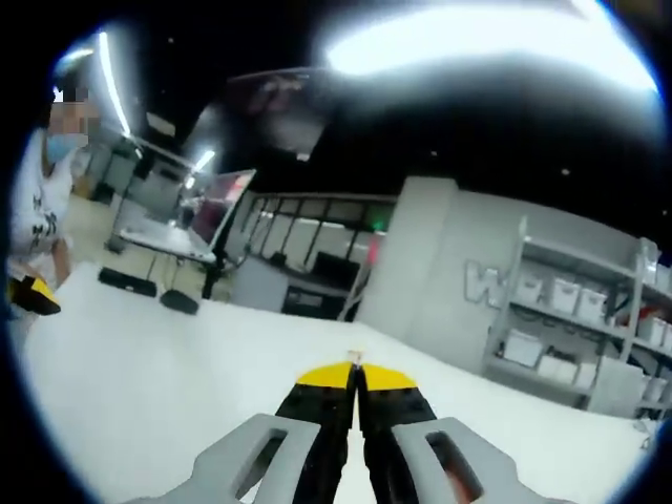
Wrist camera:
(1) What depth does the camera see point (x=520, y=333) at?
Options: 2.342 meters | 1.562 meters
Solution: 1.562 meters
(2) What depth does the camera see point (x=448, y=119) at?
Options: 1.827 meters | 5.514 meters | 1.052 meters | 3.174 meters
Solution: 1.827 meters
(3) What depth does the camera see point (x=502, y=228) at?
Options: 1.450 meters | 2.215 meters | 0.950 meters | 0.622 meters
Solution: 2.215 meters
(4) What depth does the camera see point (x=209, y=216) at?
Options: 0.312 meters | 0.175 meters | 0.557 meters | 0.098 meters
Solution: 0.557 meters
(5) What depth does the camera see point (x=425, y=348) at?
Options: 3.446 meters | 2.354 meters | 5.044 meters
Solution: 2.354 meters
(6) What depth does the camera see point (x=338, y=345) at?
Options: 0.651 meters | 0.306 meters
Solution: 0.651 meters
